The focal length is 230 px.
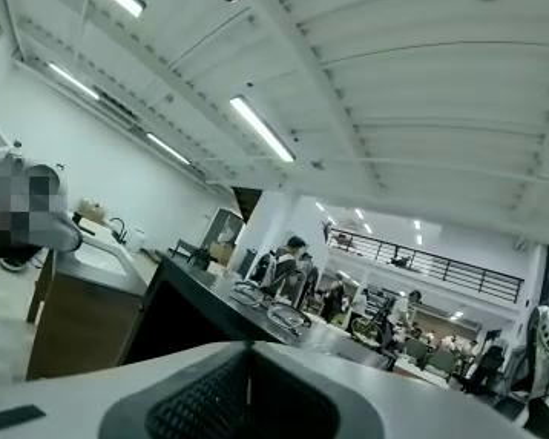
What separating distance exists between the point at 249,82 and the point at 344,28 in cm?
143.6

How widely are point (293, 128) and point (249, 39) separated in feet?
4.58

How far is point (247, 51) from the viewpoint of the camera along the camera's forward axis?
224.4 cm

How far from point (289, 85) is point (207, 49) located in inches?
42.66

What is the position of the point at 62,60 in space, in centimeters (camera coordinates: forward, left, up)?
(266.4, 364.9, 288.4)

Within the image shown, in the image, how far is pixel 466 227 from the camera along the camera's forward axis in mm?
3131

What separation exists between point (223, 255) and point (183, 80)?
311.4 cm

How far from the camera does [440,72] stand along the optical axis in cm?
154.1

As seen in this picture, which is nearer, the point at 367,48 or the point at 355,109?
the point at 367,48

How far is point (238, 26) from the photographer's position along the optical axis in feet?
6.38

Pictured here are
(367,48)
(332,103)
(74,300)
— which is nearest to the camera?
(74,300)

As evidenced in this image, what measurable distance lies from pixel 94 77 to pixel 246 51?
2.88 m

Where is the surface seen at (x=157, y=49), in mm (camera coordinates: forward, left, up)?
(2526, 1536, 2330)

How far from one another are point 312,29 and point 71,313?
266.9 cm

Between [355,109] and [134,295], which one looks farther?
[355,109]

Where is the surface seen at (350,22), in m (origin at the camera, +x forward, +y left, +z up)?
(1.546, -0.644, 1.600)

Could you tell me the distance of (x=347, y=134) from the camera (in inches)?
104.44

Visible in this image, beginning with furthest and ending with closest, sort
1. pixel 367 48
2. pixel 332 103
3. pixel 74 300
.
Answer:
pixel 332 103 → pixel 367 48 → pixel 74 300

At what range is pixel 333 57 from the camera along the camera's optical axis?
6.376 feet

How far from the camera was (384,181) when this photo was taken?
3344 millimetres

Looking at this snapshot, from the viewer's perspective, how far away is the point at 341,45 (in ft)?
5.88

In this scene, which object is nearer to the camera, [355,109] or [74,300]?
[74,300]

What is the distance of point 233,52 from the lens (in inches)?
91.80
